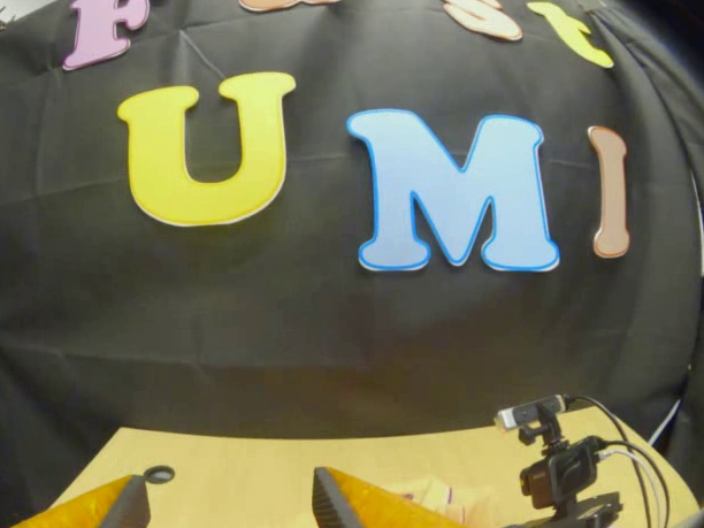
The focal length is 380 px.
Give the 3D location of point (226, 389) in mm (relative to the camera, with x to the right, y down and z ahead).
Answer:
(-139, 164, 381)

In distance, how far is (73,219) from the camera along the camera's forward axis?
36.6 centimetres

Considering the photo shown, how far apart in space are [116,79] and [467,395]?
0.644m

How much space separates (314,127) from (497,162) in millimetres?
216

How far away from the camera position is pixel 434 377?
1.344 feet

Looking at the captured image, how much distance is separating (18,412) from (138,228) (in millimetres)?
401

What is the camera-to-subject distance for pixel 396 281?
397 millimetres

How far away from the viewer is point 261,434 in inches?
15.21

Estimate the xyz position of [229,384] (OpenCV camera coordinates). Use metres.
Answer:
(-0.135, 0.157, 0.382)

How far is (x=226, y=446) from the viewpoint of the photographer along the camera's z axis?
0.359 meters

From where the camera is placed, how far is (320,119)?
1.268 feet

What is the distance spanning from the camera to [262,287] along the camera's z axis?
0.386 meters

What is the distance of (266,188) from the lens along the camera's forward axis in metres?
0.382

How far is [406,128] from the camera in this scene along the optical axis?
39.3 centimetres

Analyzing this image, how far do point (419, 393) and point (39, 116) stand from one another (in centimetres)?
67.5

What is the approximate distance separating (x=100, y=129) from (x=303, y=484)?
1.770 feet

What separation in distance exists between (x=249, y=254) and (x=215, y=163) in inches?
4.89

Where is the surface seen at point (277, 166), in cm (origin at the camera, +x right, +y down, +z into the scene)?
(-7.4, -12.1, 38.2)
